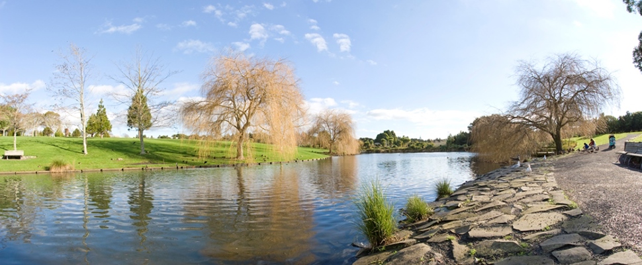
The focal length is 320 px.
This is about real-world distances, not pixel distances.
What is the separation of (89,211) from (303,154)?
35158mm

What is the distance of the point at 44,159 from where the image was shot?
25203mm

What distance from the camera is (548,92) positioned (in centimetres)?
2462

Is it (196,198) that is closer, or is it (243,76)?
(196,198)

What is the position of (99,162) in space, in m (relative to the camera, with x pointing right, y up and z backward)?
(-17.32, -2.36, -25.03)

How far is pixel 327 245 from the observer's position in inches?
244

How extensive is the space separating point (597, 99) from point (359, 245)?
25906 mm

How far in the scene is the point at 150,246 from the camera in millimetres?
6125

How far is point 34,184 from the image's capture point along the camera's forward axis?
1497 centimetres

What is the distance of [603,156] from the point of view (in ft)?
57.9

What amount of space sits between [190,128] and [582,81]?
3058cm

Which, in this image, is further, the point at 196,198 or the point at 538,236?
the point at 196,198

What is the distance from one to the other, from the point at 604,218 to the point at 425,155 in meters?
49.3

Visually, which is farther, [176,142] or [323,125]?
[323,125]

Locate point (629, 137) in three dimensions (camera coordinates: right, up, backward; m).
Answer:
(34.96, -0.56, -36.31)

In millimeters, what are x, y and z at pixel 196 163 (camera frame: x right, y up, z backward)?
(-10641, -2681, -27297)

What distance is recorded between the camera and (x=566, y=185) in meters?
8.05

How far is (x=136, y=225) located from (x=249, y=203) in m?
3.50

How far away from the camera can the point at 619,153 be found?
46.2 feet

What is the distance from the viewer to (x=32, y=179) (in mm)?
16984

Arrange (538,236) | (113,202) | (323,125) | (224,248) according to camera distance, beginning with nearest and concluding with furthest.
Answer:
(538,236) → (224,248) → (113,202) → (323,125)

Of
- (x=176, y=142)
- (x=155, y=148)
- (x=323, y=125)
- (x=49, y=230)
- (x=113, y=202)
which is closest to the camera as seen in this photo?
(x=49, y=230)

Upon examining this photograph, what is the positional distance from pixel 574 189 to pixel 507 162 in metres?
22.5
